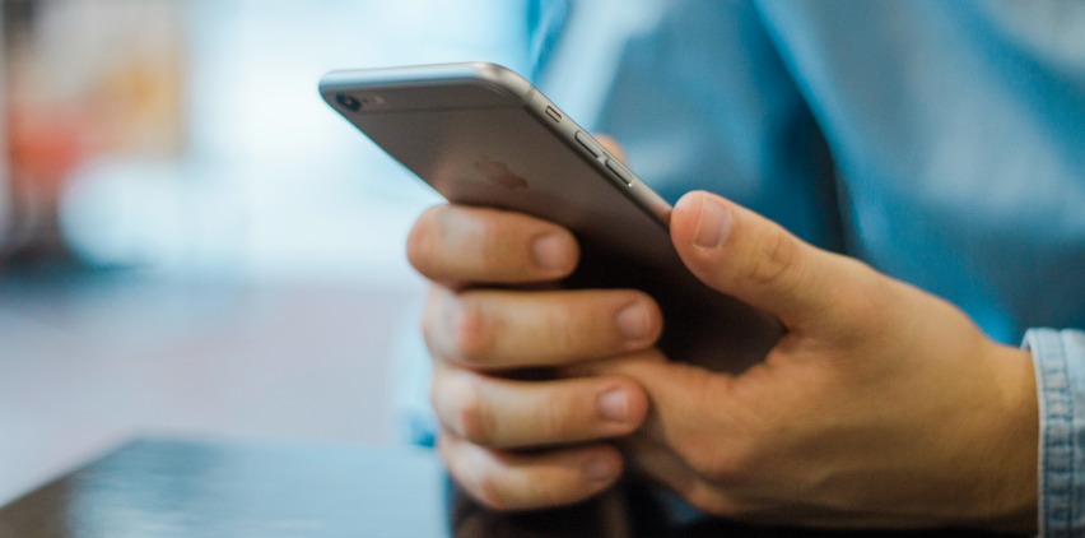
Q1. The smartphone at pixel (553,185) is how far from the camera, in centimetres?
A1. 36.5 centimetres

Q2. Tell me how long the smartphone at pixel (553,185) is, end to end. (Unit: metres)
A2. 0.125 metres

